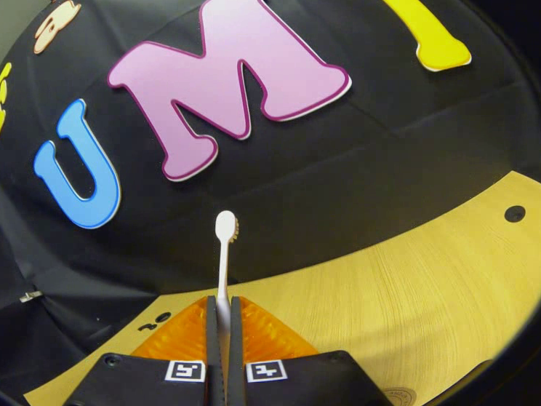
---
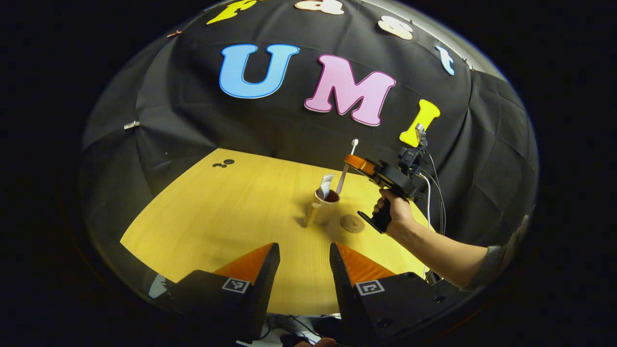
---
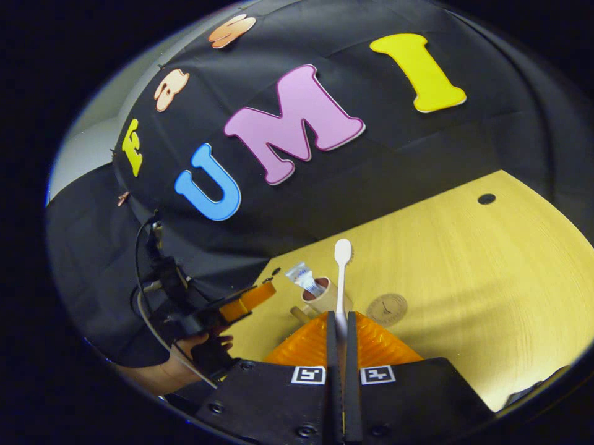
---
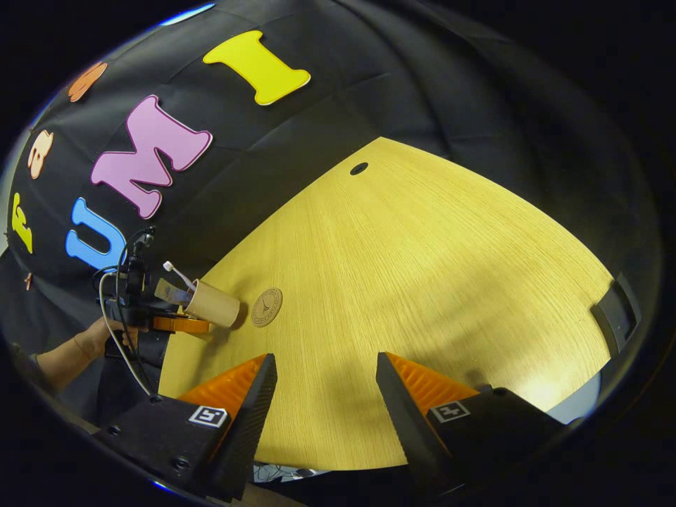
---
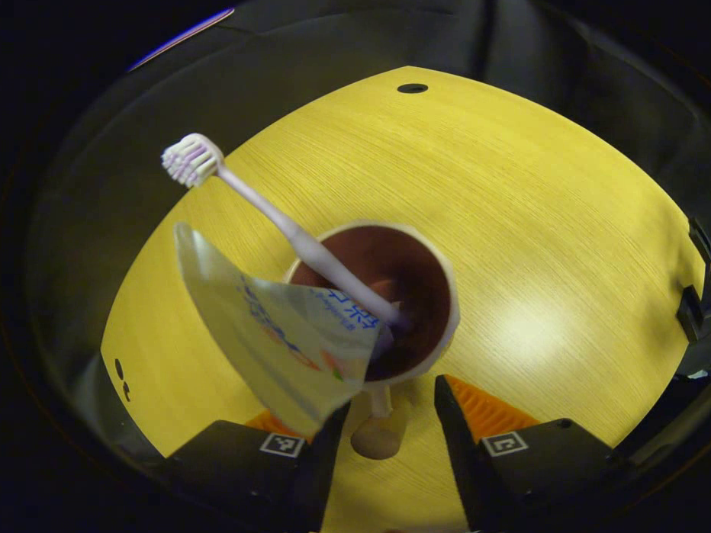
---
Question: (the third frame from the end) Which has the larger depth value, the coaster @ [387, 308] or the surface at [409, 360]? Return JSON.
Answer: {"answer": "coaster @ [387, 308]"}

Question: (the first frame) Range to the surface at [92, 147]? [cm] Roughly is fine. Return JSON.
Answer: {"answer_cm": 39}

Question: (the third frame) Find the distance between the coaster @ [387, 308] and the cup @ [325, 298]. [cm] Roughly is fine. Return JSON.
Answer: {"answer_cm": 12}

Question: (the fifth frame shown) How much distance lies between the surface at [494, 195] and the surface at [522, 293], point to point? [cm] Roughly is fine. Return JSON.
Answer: {"answer_cm": 11}

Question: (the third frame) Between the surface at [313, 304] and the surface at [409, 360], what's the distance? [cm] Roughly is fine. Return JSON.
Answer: {"answer_cm": 32}

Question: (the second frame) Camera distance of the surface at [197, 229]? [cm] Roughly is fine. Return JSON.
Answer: {"answer_cm": 31}

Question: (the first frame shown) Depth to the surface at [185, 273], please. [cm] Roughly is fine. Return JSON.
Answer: {"answer_cm": 55}

